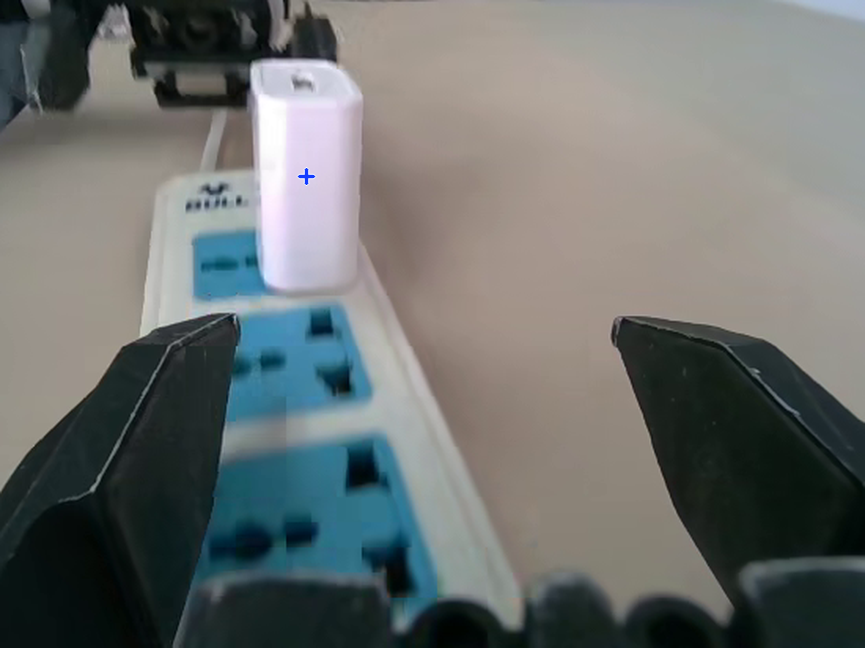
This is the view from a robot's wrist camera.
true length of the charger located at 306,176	2.4 in
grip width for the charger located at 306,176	1.0 in
